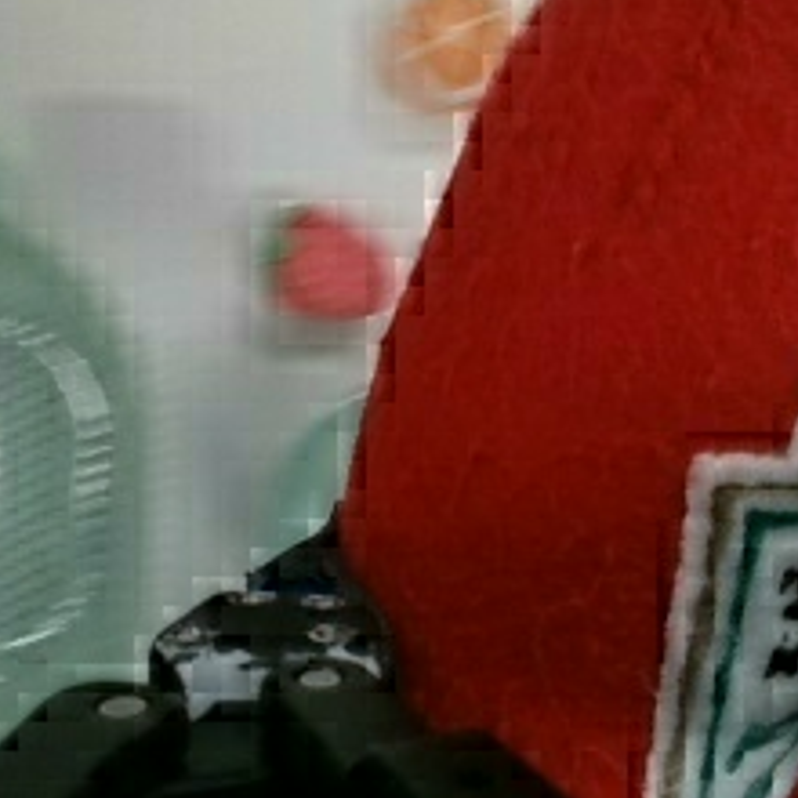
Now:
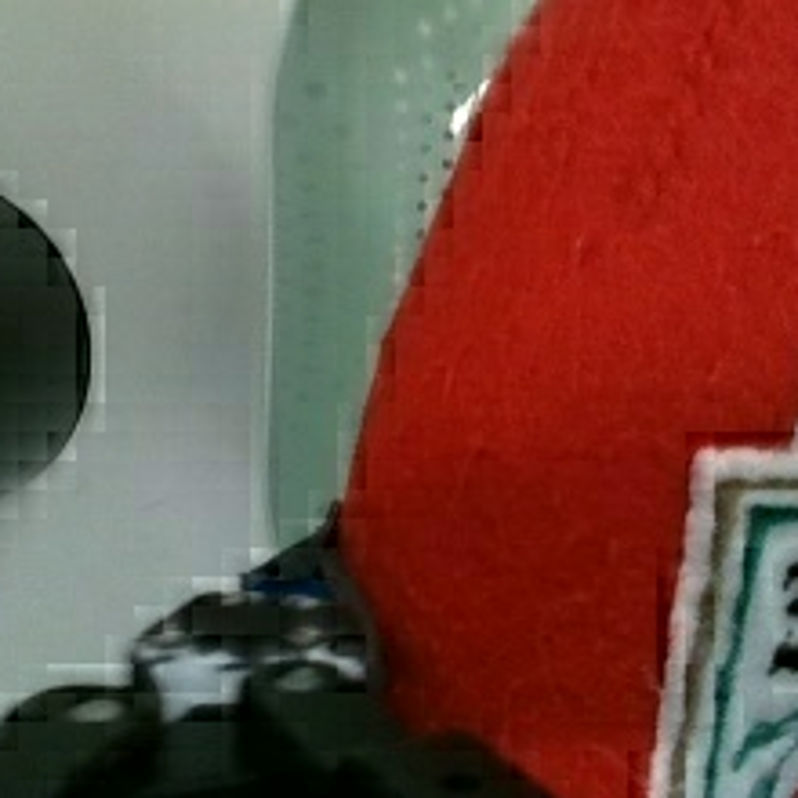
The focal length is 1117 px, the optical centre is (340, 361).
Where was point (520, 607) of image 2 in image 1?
moved
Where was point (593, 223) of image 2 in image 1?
moved
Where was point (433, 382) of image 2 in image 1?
moved
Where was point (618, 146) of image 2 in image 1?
moved
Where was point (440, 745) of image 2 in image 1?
on the gripper
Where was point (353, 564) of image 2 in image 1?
on the gripper
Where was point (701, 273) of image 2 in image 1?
moved
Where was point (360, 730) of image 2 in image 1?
on the gripper
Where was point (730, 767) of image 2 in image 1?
moved
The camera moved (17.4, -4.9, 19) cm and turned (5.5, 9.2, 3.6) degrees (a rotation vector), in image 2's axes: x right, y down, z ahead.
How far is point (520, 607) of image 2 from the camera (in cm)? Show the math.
Same point in image 1: it moved, so can't triangulate
Depth ≈ 12.7 cm
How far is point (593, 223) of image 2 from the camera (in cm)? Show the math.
Same point in image 1: it moved, so can't triangulate
Depth ≈ 12.1 cm
